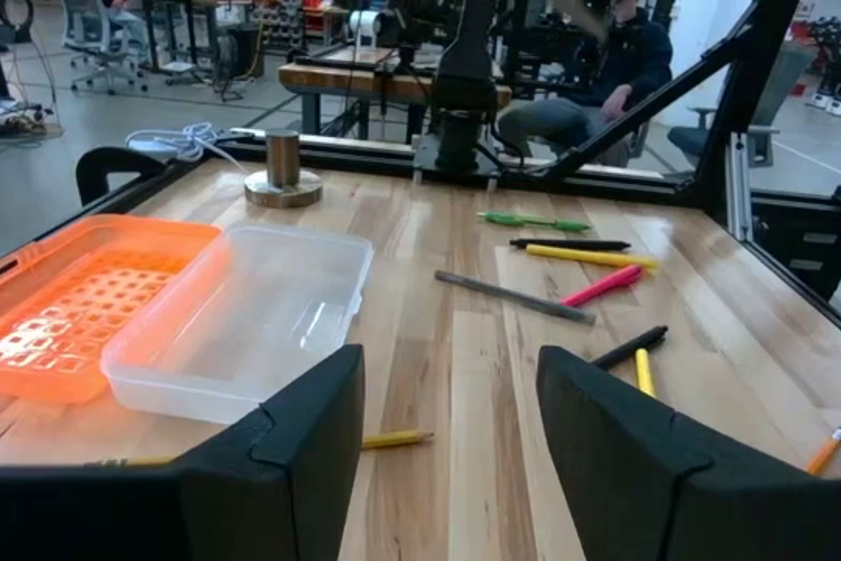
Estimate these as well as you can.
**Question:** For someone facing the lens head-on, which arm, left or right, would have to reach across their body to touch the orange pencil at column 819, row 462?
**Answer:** Right

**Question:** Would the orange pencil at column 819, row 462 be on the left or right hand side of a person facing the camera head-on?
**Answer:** Left

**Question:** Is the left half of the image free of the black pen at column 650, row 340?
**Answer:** Yes

